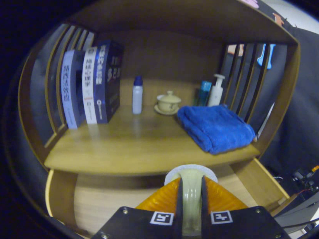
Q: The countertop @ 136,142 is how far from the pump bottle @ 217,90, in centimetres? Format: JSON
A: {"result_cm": 34.3}
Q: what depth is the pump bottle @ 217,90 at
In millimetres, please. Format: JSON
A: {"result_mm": 416}
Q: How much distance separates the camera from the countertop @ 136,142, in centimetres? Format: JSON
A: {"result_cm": 28.2}
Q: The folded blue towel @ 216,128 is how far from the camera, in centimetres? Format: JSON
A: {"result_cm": 25.2}
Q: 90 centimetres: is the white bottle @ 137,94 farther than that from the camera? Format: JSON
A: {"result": false}
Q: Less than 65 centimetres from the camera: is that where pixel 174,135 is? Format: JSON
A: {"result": true}
